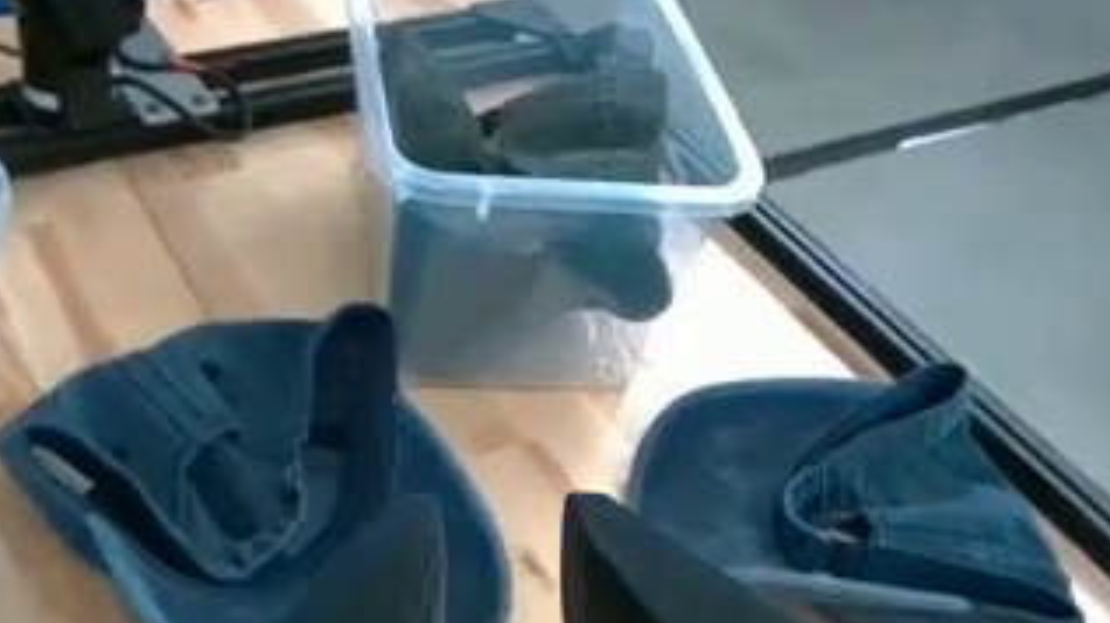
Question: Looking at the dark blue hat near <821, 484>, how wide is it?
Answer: 0.199 meters

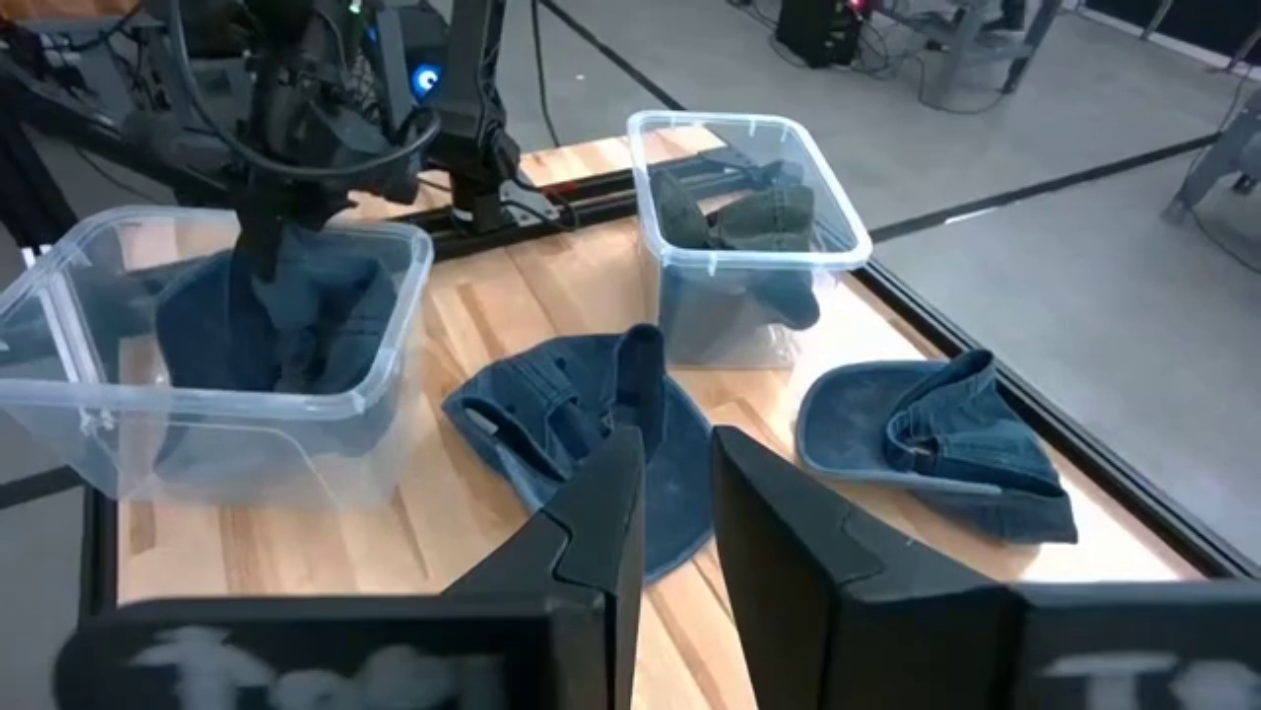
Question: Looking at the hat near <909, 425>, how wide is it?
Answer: 0.206 meters

